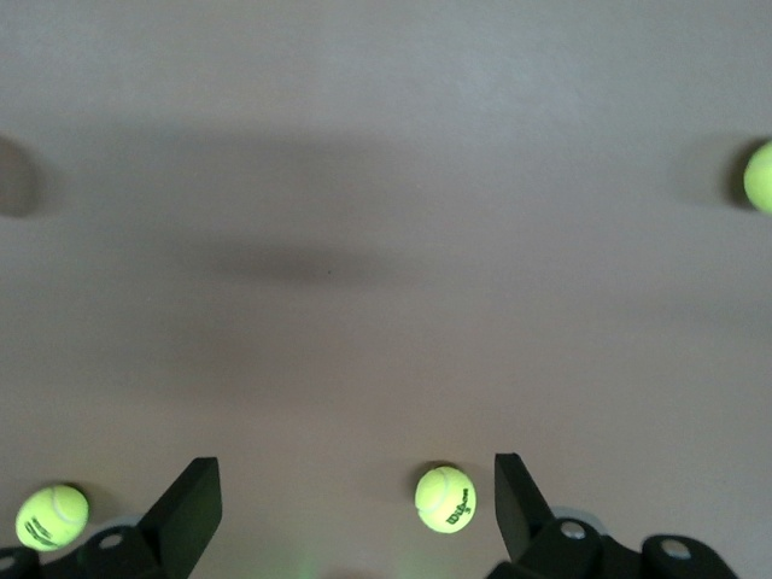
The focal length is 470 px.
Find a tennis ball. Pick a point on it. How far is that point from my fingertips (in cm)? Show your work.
Where the fingertips would meet: at (358, 461), depth ~ 16.4 cm
Tennis ball: at (52, 518), depth ~ 52.8 cm
Forward = object depth - fingertip depth = 52.8 - 16.4 = 36.4 cm
Right of the fingertips ~ -37.3 cm
Down from the fingertips ~ 19.9 cm
Distance = sqrt(forward**2 + right**2 + down**2) = sqrt(36.4**2 + (-37.3)**2 + 19.9**2) = 55.8 cm
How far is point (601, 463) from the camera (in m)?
0.542
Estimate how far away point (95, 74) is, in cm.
40.0
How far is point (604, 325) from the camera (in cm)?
47.6
